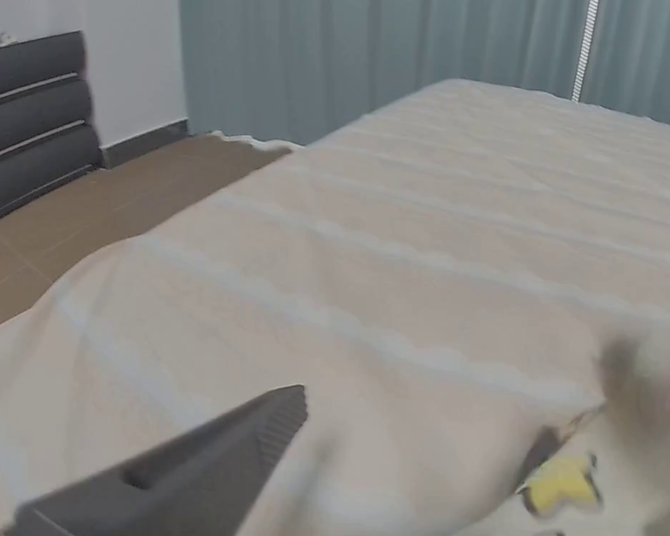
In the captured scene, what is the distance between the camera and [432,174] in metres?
0.351

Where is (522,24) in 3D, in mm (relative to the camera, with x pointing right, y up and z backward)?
(523, 737, -870)

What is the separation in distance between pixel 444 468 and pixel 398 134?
1.371 feet

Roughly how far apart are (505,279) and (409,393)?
103 mm

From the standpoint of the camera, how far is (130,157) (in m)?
1.635

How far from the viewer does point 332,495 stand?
130mm

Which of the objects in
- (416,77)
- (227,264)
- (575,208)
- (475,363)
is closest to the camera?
(475,363)

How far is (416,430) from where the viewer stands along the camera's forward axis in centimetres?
14.6

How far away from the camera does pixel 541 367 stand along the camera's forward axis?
0.159 metres

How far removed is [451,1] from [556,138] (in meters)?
0.824

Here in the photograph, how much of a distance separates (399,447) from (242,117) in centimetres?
178.2

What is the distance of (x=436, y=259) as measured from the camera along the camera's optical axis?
0.239 metres

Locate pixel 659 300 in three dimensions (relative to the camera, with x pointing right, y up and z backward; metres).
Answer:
(0.200, -0.029, -0.177)

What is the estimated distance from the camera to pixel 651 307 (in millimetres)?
173

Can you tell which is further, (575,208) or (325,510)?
(575,208)

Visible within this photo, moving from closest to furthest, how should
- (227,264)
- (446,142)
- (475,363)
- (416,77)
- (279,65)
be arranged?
(475,363) → (227,264) → (446,142) → (416,77) → (279,65)

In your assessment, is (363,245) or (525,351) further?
(363,245)

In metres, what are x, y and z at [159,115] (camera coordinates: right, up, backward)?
(-0.854, 0.659, -1.665)

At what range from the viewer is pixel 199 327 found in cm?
20.5

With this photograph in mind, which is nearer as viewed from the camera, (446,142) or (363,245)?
(363,245)

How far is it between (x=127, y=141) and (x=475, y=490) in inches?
73.94

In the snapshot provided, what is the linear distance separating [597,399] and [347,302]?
13.8 centimetres

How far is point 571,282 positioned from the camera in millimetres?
205
